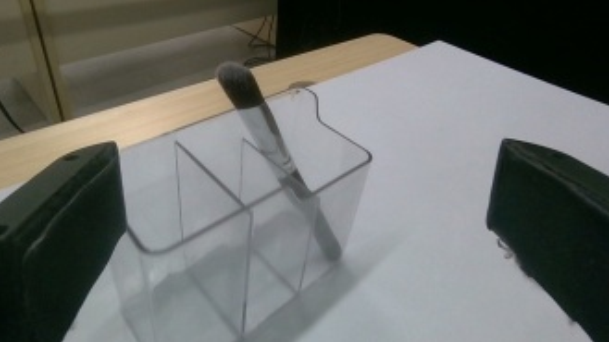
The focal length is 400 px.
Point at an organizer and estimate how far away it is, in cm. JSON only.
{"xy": [237, 237], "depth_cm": 15.9}
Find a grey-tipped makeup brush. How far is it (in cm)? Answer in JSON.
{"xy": [236, 76], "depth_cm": 19.0}
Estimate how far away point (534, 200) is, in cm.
7.6
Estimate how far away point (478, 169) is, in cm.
34.6
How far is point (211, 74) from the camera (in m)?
1.855
